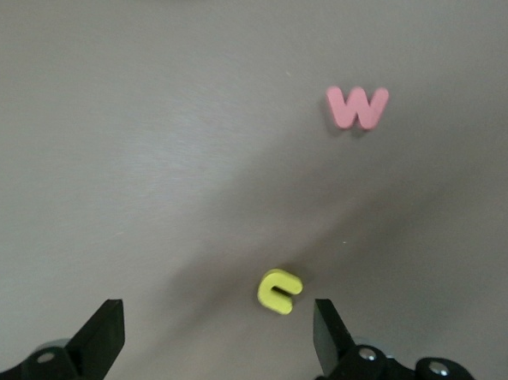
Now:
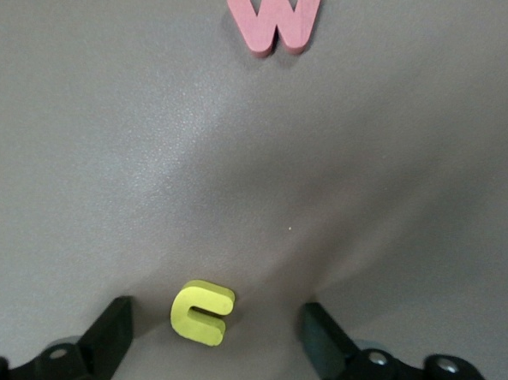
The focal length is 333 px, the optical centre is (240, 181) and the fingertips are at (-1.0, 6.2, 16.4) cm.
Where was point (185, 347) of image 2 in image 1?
[259, 313]
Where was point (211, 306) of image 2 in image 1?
[287, 287]
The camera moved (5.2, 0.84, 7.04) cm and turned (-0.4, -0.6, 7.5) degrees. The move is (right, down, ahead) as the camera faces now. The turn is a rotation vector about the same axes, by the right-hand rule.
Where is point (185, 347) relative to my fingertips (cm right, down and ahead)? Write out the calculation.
Match in image 1: (259, 313)
Lens distortion: small
With the camera's turn undone = (259, 313) rotated by (0.4, 0.6, -7.5) degrees = (279, 307)
Disparity in x = 279 - 185 = 94 px
Pixels from centre = 279 - 240 = 39 px
Depth = (focal length * move right - pixels from centre * move ahead) / disparity = (333 * 5.2 - 39 * 7.04) / 94 = (1731.6 - 274.56) / 94 = 1457.04 / 94 = 15.5 cm
Right of the camera = (x - centre x) * depth / focal length = (185 - 240) * 15.5 / 333 = -2.6 cm
Down from the camera = (y - centre y) * depth / focal length = (347 - 181) * 15.5 / 333 = 7.7 cm
From the fingertips = (right, down, depth) - fingertips = (-2.6, 7.7, 15.5) - (-1.0, 6.2, 16.4) = (-1.6, 1.5, -0.9) cm
Between the fingers? maybe
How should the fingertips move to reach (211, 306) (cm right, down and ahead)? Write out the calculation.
Match in image 1: (287, 287)
Lens distortion: small
With the camera's turn undone = (287, 287) rotated by (0.4, 0.6, -7.5) degrees = (304, 277)
Disparity in x = 304 - 211 = 93 px
Pixels from centre = 304 - 240 = 64 px
Depth = (focal length * move right - pixels from centre * move ahead) / disparity = (333 * 5.2 - 64 * 7.04) / 93 = (1731.6 - 450.56) / 93 = 1281.04 / 93 = 13.8 cm
Right of the camera = (x - centre x) * depth / focal length = (211 - 240) * 13.8 / 333 = -1.2 cm
Down from the camera = (y - centre y) * depth / focal length = (306 - 181) * 13.8 / 333 = 5.2 cm
From the fingertips = (right, down, depth) - fingertips = (-1.2, 5.2, 13.8) - (-1.0, 6.2, 16.4) = (-0.2, -1.0, -2.6) cm
Between the fingers? maybe
